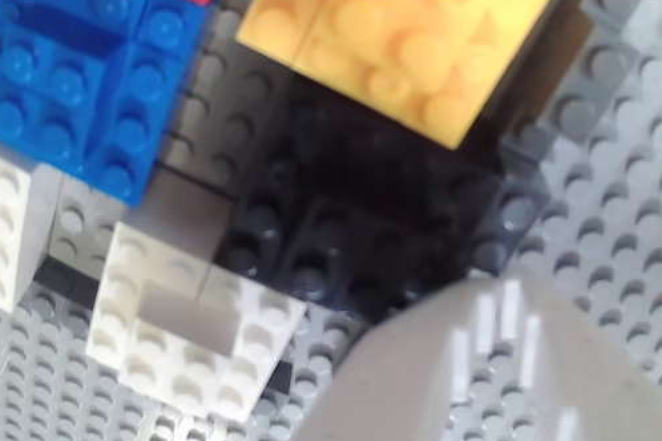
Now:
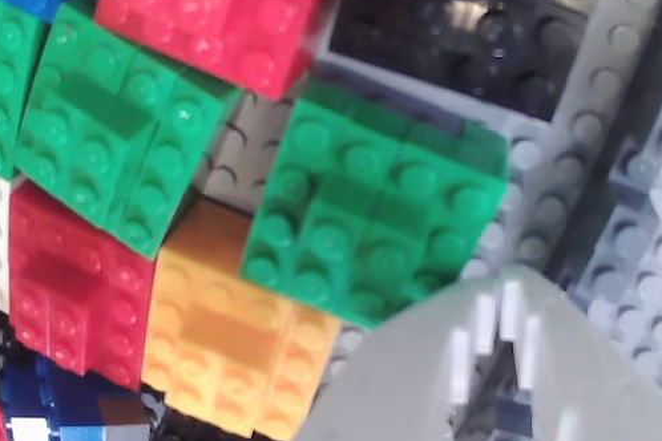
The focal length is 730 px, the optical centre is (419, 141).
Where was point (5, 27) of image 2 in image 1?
out of view
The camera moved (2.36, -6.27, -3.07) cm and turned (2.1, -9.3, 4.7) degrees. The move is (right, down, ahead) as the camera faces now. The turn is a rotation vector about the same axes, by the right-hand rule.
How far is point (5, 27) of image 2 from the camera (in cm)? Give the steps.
In image 1: out of view, so can't triangulate
Estimated depth ≈ 9.5 cm
